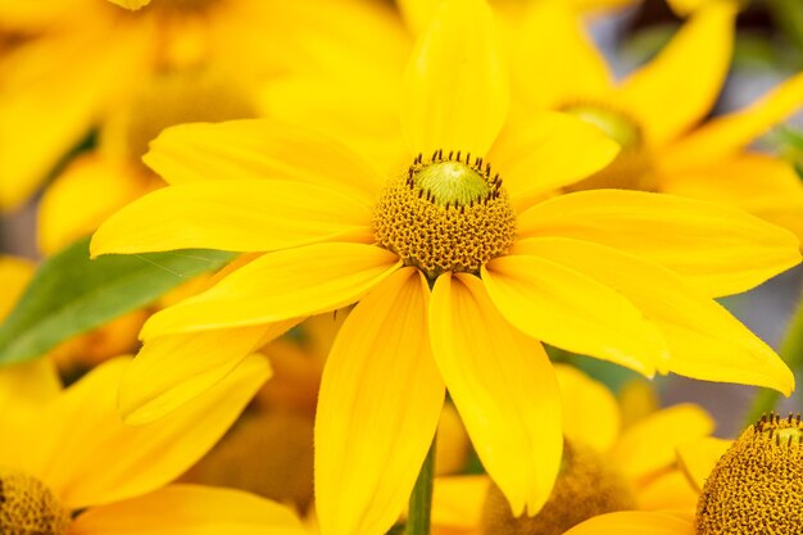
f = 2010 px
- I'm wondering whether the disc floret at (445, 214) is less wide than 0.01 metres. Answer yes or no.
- no
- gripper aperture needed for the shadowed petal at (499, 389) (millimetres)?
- approximately 13 millimetres
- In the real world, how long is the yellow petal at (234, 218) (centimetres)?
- approximately 3.9 centimetres
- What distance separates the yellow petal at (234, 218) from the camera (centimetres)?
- approximately 28.7 centimetres
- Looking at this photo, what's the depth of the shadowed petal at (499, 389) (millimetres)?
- approximately 270 millimetres
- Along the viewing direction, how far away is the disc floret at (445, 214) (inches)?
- approximately 11.7 inches
